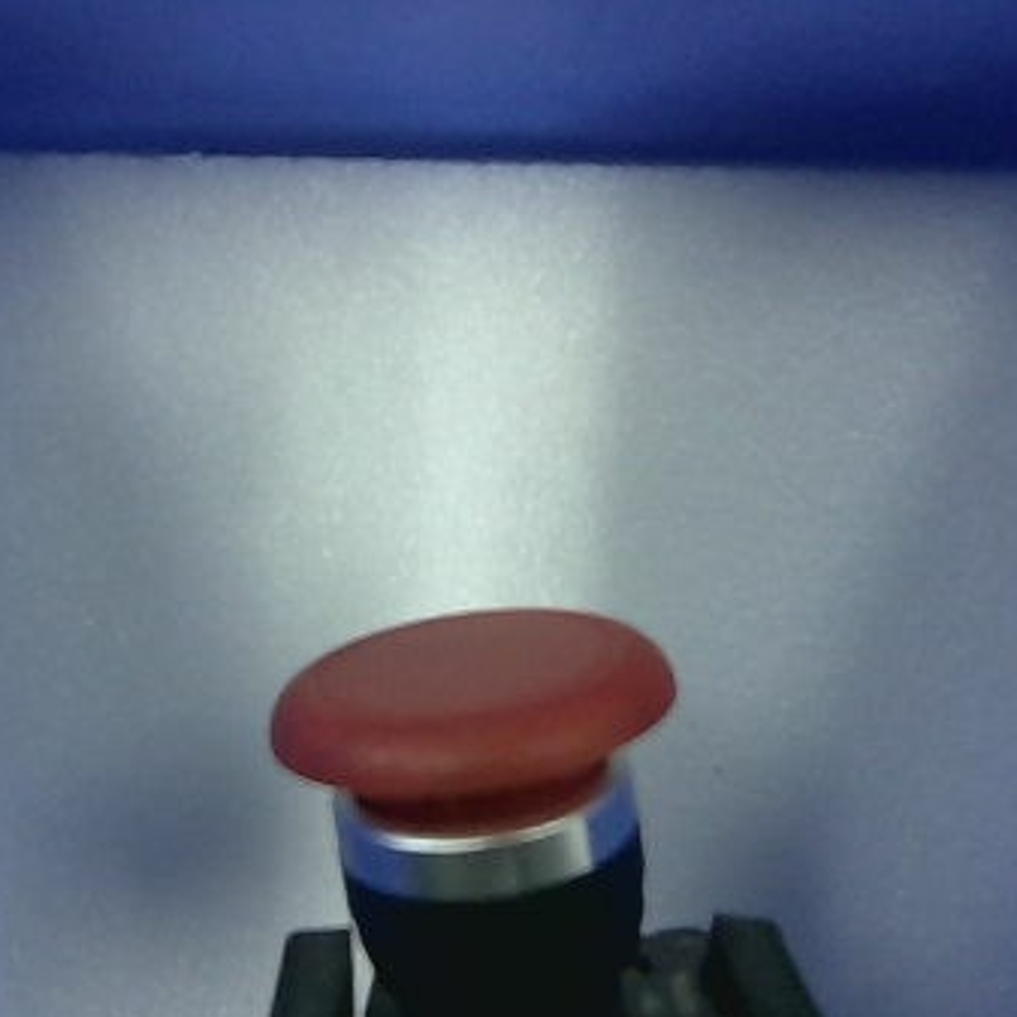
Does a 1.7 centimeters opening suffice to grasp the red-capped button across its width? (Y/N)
N

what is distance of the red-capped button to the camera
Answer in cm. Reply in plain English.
Depth: 13.4 centimeters.

